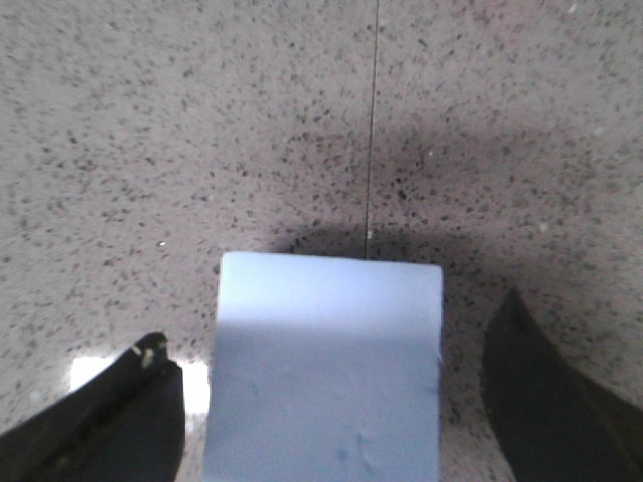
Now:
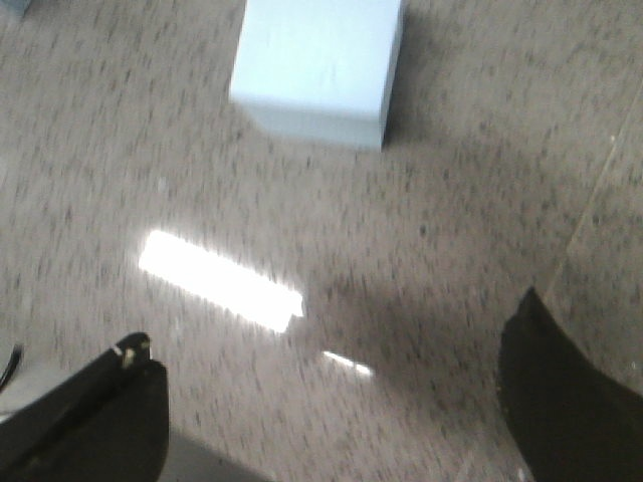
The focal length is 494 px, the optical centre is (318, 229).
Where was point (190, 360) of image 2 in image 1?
out of view
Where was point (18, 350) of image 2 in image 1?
out of view
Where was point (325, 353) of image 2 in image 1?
out of view
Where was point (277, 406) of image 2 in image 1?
out of view
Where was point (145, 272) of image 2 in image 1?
out of view
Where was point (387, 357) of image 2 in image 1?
out of view
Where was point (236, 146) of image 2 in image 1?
out of view
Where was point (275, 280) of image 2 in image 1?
out of view
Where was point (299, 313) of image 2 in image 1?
out of view
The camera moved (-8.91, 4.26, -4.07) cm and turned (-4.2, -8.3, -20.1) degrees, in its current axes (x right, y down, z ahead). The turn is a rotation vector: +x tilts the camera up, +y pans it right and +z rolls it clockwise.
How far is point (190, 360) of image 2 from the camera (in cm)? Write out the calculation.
Same point in image 1: out of view, so can't triangulate
Depth by eye ≈ 24.7 cm
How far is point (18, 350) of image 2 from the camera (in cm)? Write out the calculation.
Same point in image 1: out of view, so can't triangulate
Depth by eye ≈ 26.0 cm
